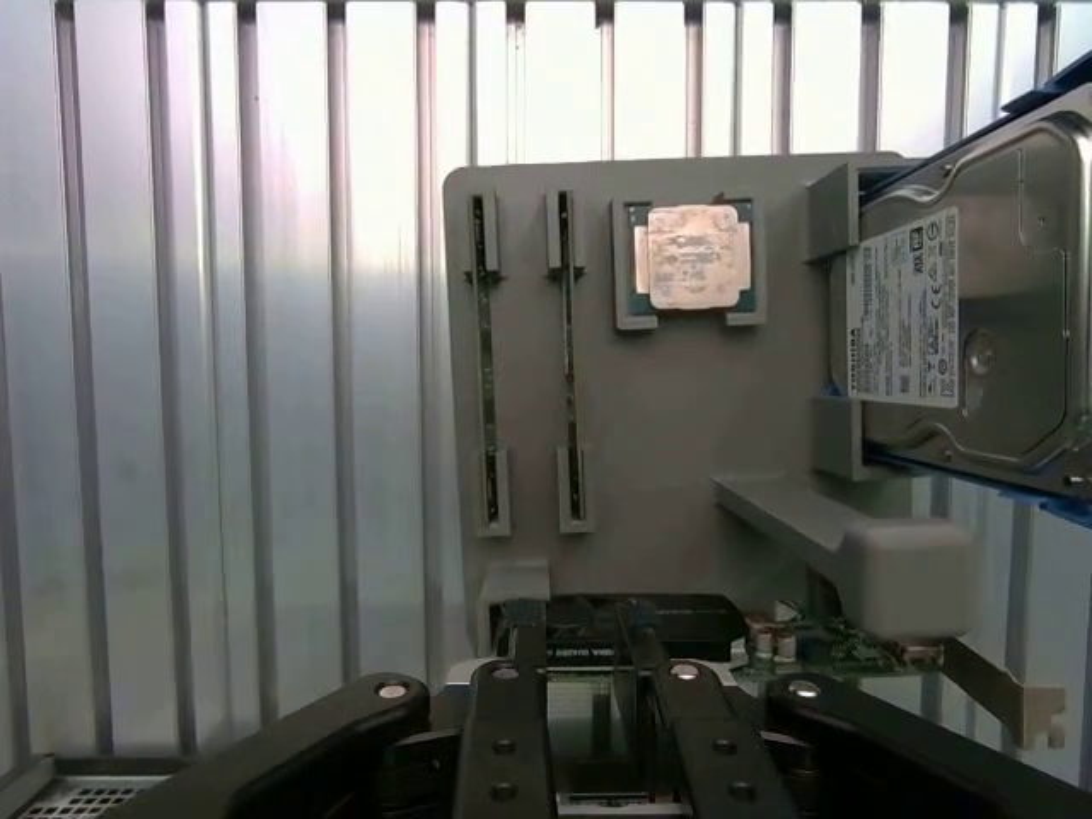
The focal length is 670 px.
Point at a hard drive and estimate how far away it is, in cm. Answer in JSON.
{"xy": [961, 294], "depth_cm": 20.1}
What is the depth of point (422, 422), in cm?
30.8
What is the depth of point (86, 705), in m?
0.32
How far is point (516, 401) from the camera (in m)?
0.30
